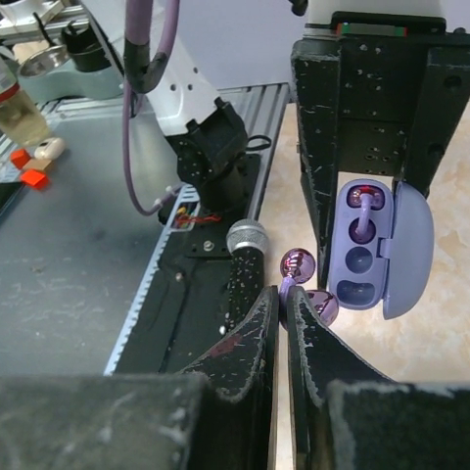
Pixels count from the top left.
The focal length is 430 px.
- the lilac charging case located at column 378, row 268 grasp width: 4.6 cm
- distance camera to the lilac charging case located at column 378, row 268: 19.9 cm
